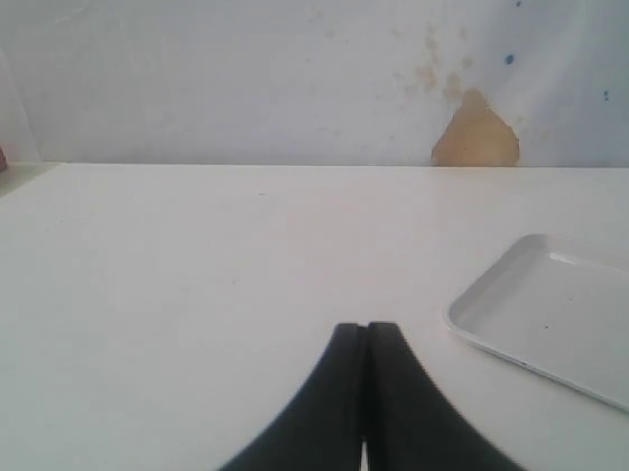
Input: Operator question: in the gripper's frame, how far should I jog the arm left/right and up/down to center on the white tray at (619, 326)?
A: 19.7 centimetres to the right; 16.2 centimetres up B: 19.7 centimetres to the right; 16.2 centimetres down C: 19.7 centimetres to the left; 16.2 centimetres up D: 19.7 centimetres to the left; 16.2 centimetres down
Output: B: 19.7 centimetres to the right; 16.2 centimetres down
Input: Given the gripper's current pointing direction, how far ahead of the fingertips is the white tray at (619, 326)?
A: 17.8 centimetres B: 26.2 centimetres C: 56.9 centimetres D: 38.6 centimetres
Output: B: 26.2 centimetres
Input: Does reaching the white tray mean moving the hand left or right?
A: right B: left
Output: A: right
